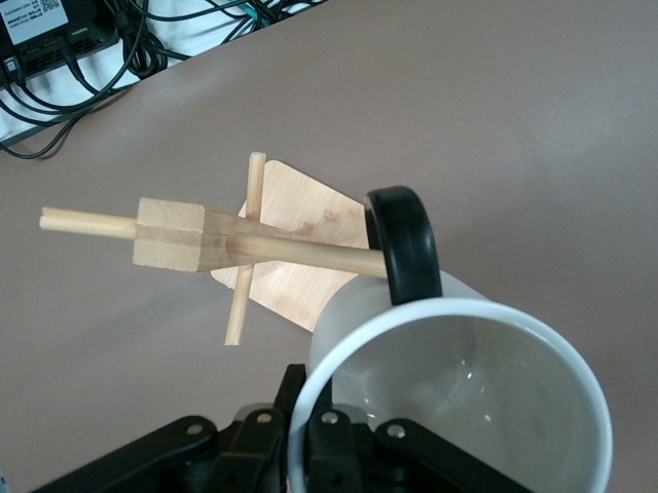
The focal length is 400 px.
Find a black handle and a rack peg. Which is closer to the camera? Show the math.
Black handle: at (407, 241), depth ≈ 12.4 cm
Rack peg: at (298, 251), depth ≈ 16.4 cm
Compare the depths: 12.4 < 16.4
Answer: black handle
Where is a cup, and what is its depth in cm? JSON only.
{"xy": [474, 401], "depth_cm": 18.0}
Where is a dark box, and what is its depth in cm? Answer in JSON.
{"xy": [50, 31], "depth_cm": 47.0}
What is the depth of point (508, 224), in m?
0.471
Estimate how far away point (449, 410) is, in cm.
18.8
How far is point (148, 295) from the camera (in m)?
0.494
